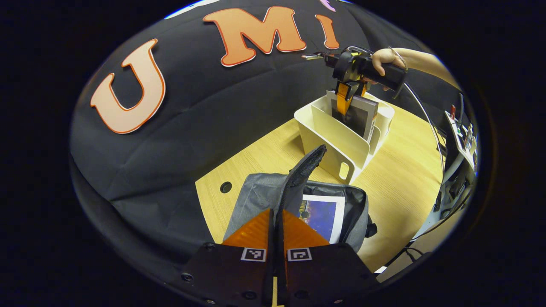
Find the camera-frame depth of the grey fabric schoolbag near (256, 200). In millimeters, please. 417 mm or so.
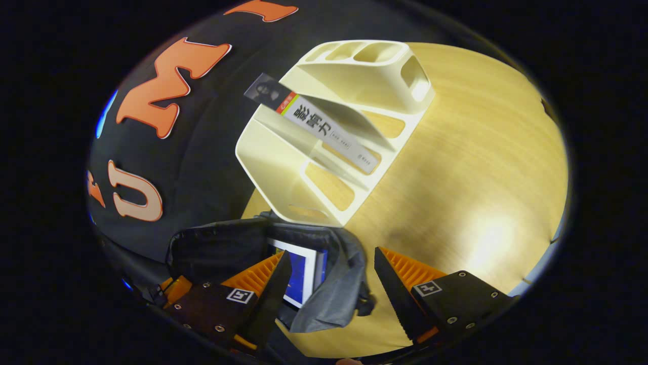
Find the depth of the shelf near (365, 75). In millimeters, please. 186 mm or so.
